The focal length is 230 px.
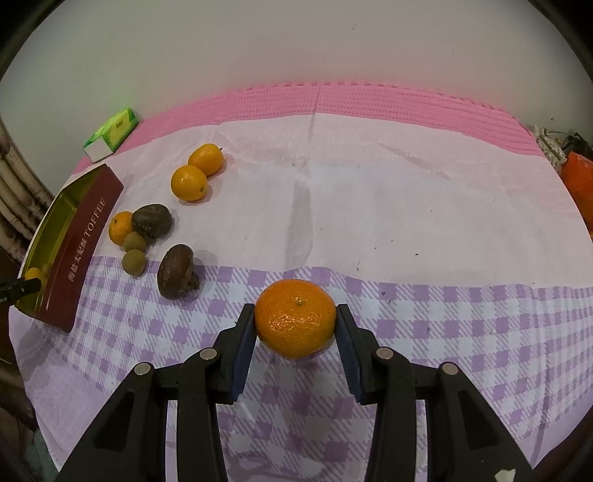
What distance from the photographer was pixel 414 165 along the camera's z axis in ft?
0.672

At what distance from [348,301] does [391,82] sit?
42.5 centimetres

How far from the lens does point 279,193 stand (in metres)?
0.202

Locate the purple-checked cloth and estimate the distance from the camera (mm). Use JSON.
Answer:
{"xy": [463, 326], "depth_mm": 123}

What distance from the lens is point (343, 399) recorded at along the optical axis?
102 millimetres

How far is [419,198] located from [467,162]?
0.116 m

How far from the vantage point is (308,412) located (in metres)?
0.099

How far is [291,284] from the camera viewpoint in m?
0.114

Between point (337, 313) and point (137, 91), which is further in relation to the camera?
point (137, 91)

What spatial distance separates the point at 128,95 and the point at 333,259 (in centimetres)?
61.3

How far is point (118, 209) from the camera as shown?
237 millimetres

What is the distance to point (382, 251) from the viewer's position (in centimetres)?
16.0

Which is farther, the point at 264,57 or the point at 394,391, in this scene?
the point at 264,57

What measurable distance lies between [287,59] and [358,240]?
0.383 metres

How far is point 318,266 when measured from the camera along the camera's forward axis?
14.8cm

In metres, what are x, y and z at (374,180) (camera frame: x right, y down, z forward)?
(0.074, -0.066, 0.197)

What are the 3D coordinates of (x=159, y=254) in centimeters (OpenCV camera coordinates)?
(-12.6, 0.3, 18.6)

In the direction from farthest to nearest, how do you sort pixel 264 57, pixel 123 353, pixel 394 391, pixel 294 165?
pixel 264 57 > pixel 294 165 > pixel 123 353 > pixel 394 391
